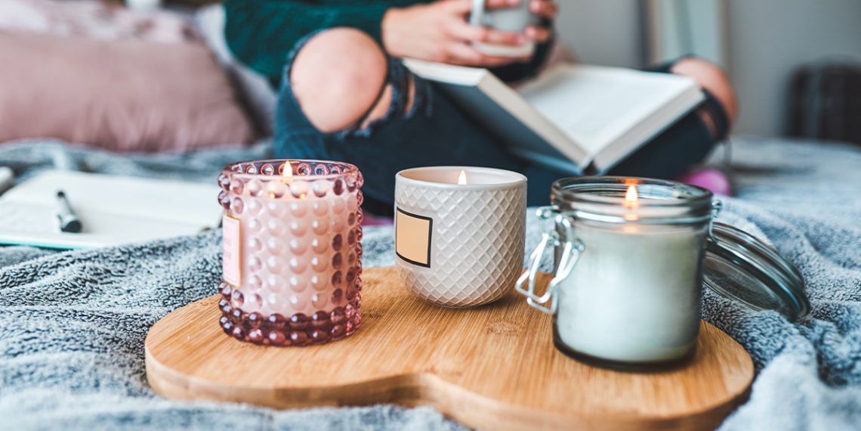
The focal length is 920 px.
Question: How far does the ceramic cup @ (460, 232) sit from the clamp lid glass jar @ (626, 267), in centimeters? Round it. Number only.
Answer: 11

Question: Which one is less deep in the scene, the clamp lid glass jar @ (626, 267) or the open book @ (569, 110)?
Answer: clamp lid glass jar

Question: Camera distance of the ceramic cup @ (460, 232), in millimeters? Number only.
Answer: 544

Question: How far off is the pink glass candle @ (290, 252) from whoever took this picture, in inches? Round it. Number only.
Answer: 20

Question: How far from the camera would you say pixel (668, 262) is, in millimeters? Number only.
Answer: 469

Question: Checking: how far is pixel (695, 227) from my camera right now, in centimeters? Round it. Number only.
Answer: 48

